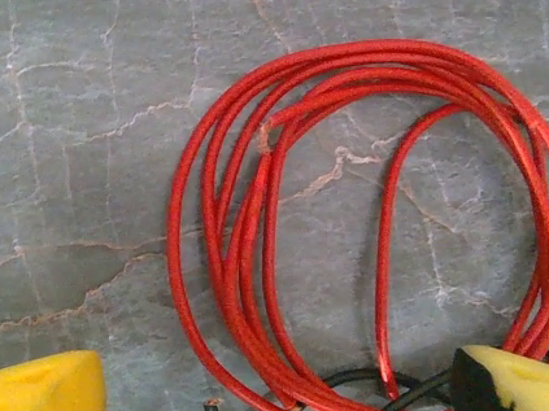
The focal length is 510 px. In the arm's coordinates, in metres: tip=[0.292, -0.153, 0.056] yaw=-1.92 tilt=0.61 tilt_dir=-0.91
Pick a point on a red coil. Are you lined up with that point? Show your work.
Red coil: pixel (357, 70)
Spot straight below the gripper: (225, 332)
Gap right in the image ≈ 0.036 m
Gap up in the image ≈ 0.067 m
Image right, in the arm's axes = (cos(yaw), sin(yaw)) = (cos(-1.92), sin(-1.92)) = (-0.342, -0.940)
Image up, in the arm's axes = (-sin(yaw), cos(yaw)) = (0.940, -0.342)
Move = gap right × image right + gap up × image up = 0.036 × (-0.342, -0.940) + 0.067 × (0.940, -0.342) = (0.051, -0.057) m
New position = tip + move = (0.292, -0.153) + (0.051, -0.057) = (0.343, -0.210) m
Length of the move = √(0.051² + (-0.057)²) = 0.076 m
Lined up (within 0.02 m)? 0.076 ≥ 0.02, so no
